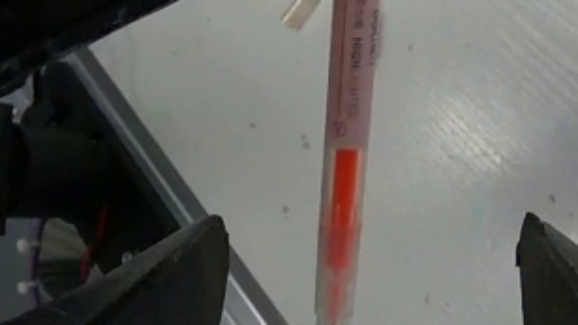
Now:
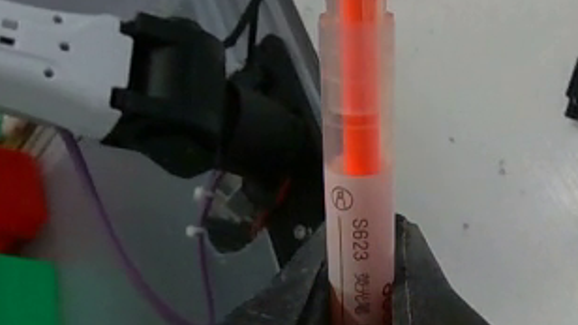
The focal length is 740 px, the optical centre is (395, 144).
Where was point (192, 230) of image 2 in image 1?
[24, 285]
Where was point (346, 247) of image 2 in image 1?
moved
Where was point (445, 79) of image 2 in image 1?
[232, 65]
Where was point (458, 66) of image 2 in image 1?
[242, 49]
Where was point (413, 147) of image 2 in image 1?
[218, 142]
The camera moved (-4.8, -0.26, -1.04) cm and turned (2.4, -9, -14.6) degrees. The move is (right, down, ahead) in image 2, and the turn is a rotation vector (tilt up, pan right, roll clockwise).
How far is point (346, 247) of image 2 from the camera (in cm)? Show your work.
In image 1: it moved, so can't triangulate
Depth by eye ≈ 10.7 cm
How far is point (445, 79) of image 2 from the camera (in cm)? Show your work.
In image 1: (232, 65)
Lens distortion: small
Without the rotation = (232, 65) rotated by (-2.4, 9, 14.6) degrees = (370, 74)
Parallax in x = 370 − 445 = -75 px
Pixels from centre = 370 − 395 = -25 px
Depth = (focal length × move right − pixels from centre × move ahead) / parallax = (740 × (-4.8) − (-25) × (-1.04)) / (-75) = (-3552 − 26) / (-75) = -3578 / (-75) = 47.7 cm
